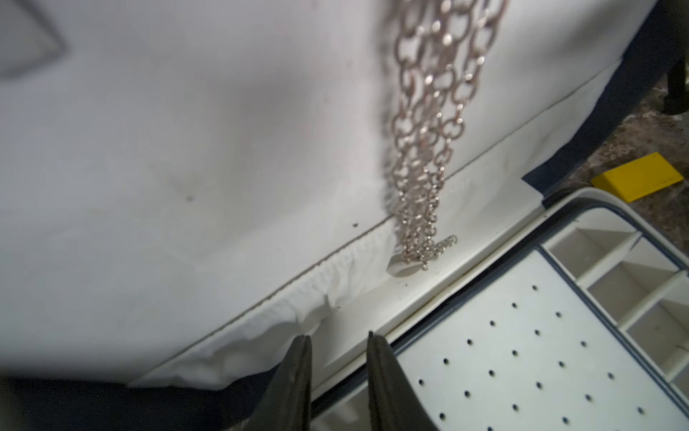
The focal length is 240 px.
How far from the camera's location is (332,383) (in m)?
0.113

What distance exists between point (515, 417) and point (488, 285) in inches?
2.05

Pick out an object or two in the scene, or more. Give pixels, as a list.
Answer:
- flat yellow block (637,176)

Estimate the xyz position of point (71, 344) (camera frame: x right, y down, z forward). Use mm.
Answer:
(-58, 28, 52)

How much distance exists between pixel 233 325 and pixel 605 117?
203mm

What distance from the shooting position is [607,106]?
0.127 metres

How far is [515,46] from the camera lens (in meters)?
0.065

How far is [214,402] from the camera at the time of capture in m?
0.104

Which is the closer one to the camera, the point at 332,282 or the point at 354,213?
the point at 354,213

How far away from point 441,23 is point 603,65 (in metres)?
0.119

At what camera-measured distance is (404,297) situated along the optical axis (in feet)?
0.415

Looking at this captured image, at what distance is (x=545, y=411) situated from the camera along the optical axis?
0.345ft

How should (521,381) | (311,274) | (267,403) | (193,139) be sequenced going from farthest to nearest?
(521,381)
(311,274)
(267,403)
(193,139)

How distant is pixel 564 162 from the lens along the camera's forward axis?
14.9 cm

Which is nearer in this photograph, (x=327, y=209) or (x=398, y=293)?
(x=327, y=209)

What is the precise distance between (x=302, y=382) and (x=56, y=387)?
58mm

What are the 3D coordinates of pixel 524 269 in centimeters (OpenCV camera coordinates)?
(9.9, 3.0, 12.8)

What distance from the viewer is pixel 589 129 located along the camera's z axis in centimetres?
13.7
